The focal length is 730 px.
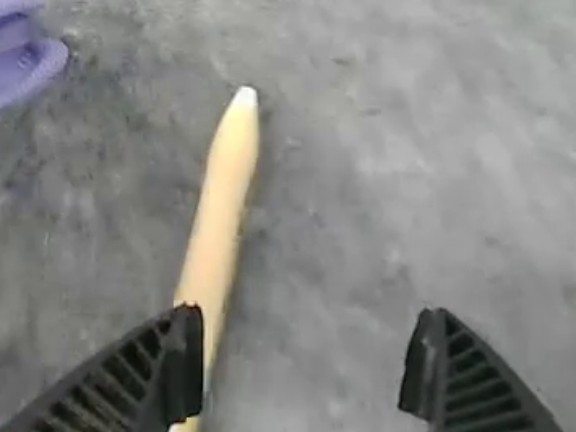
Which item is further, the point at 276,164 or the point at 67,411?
the point at 276,164

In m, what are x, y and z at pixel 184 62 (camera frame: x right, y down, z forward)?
(-0.028, -0.041, 0.194)

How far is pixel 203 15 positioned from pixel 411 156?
6.8 centimetres

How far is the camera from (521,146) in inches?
7.08

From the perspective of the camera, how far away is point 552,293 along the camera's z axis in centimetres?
17.1

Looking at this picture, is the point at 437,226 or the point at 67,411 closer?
the point at 67,411

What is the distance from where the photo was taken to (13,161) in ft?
0.631

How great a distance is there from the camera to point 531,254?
174 mm

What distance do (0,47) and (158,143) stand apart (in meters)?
0.045

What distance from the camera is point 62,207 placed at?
0.618ft

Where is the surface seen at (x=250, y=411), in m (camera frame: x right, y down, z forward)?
(-0.009, 0.046, 0.173)

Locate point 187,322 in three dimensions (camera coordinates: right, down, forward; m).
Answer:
(-0.017, 0.018, 0.124)

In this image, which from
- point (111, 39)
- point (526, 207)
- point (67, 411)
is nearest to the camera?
point (67, 411)

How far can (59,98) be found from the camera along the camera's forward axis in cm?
19.5

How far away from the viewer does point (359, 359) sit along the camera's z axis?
173mm

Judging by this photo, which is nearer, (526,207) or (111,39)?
(526,207)

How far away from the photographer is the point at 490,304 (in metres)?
0.172

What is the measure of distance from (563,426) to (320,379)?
0.179 ft

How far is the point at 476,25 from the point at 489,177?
0.041 meters

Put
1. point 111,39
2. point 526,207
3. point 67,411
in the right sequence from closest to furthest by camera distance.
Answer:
point 67,411 → point 526,207 → point 111,39

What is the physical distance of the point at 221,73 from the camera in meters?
0.192

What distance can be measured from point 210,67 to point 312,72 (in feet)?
0.089
